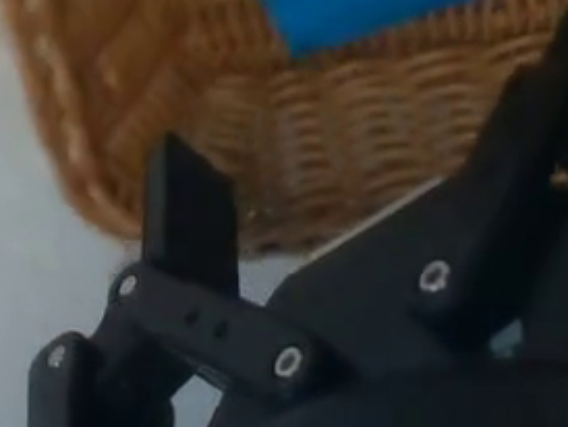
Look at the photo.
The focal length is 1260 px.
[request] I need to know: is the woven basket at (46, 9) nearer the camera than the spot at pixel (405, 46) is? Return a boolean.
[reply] True
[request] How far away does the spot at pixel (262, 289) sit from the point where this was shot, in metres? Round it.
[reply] The spot at pixel (262, 289) sits about 0.43 m away.
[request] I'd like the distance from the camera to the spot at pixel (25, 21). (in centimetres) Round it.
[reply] Maybe 29 cm.
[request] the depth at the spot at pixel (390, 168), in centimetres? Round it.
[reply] I'd estimate 34 cm.
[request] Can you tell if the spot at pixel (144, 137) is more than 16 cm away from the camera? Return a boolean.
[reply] True
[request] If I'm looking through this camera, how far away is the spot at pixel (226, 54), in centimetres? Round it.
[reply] Its depth is about 35 cm.
